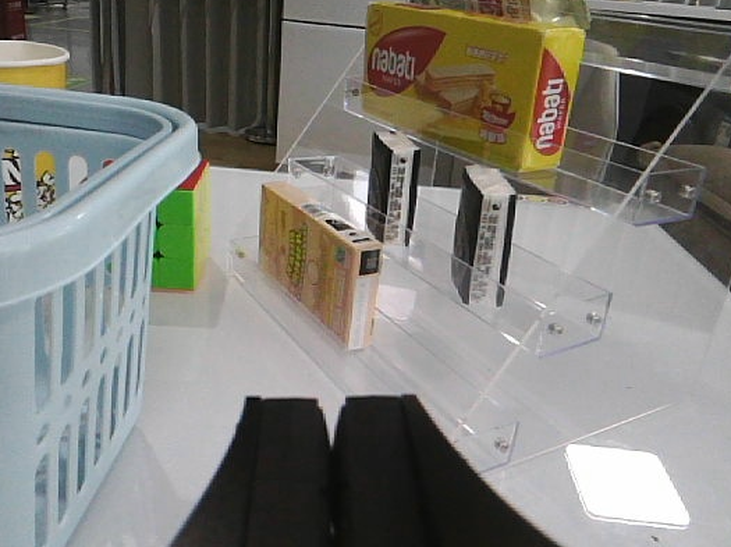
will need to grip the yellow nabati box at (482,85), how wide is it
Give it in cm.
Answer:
9cm.
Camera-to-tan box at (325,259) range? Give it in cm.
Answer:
51cm.
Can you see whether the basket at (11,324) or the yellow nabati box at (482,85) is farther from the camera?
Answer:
The yellow nabati box.
